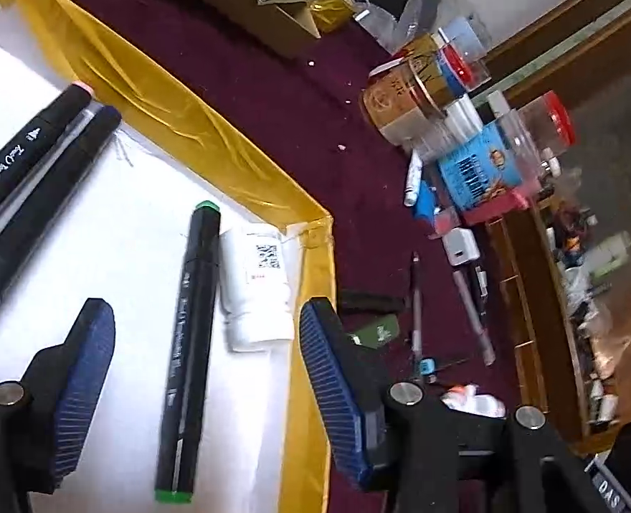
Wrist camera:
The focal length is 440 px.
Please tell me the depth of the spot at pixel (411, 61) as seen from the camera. 47 cm
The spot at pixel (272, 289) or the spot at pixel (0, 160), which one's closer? the spot at pixel (0, 160)
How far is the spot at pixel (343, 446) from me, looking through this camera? 8 cm
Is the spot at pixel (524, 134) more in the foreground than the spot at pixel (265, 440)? no
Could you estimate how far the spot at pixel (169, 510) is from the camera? 15 cm
